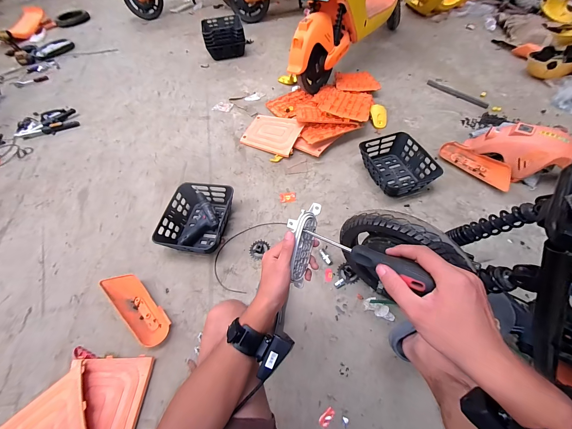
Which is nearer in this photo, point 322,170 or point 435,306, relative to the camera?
point 435,306

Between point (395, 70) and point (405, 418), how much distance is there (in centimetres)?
208.2

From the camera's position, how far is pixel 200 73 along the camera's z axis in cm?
195.6

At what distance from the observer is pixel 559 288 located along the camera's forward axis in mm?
354

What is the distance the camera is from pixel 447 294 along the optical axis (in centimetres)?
24.4

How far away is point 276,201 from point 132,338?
78.2cm

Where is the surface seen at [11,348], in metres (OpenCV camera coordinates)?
(-1.008, 0.492, 0.901)

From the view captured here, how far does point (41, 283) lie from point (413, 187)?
1.64 m

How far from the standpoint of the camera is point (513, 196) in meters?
1.10

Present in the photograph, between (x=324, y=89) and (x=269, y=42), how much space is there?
1018mm

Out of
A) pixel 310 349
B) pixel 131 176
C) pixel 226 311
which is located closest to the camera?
pixel 226 311

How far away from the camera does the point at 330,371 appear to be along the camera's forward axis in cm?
78.1

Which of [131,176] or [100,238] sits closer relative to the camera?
[100,238]

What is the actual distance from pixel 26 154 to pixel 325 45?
1.95 meters

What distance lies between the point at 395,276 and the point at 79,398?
0.97 m

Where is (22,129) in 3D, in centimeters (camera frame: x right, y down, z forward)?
(-177.2, -56.8, 164.7)

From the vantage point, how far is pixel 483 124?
140.3cm

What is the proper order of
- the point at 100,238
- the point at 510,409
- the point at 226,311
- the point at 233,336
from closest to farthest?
1. the point at 510,409
2. the point at 233,336
3. the point at 226,311
4. the point at 100,238

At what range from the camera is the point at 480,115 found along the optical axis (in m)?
1.45

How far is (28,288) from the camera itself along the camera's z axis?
1011 mm

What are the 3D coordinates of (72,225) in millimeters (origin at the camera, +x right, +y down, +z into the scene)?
(-1020, 51, 1170)

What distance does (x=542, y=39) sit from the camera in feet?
5.63

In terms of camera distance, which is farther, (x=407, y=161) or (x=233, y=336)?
(x=407, y=161)
